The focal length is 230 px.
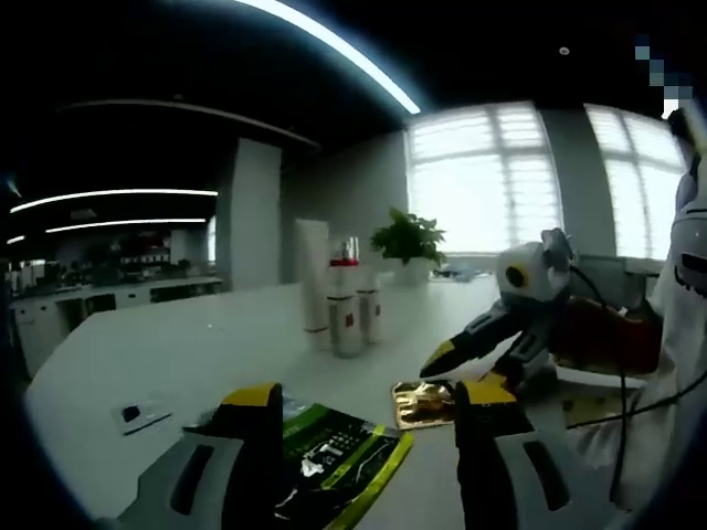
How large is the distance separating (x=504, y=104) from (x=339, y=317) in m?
3.053

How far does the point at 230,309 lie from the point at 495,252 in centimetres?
234.5

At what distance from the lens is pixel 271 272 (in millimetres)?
2826

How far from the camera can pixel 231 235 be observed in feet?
7.766

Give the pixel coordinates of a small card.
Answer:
(138, 414)

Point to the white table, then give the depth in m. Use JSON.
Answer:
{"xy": [221, 353], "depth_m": 0.289}

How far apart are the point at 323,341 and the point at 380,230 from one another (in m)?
0.911

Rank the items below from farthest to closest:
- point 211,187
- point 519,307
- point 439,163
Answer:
point 211,187, point 439,163, point 519,307

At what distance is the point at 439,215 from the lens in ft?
8.039

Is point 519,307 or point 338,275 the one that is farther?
point 338,275

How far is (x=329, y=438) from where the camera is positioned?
0.463 feet

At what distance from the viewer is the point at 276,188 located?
2.807 metres

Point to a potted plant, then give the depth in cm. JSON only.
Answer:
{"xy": [409, 237], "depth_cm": 105.9}

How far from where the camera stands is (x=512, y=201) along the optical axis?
1.975 m

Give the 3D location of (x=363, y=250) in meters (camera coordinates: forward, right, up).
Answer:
(2.889, -0.007, 0.357)

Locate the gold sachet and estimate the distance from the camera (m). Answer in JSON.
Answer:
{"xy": [423, 403], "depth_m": 0.185}

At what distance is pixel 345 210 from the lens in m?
3.010

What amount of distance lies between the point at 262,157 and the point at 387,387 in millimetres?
3208

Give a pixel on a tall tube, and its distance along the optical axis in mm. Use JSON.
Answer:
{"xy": [313, 276], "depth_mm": 306}

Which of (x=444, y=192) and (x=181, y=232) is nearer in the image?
(x=444, y=192)

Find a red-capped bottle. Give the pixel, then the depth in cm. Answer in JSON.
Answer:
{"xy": [346, 309], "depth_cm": 29.4}

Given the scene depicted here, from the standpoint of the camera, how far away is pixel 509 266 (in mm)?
197

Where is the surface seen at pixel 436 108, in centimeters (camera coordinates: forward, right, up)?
(226.7, 90.4, 212.9)
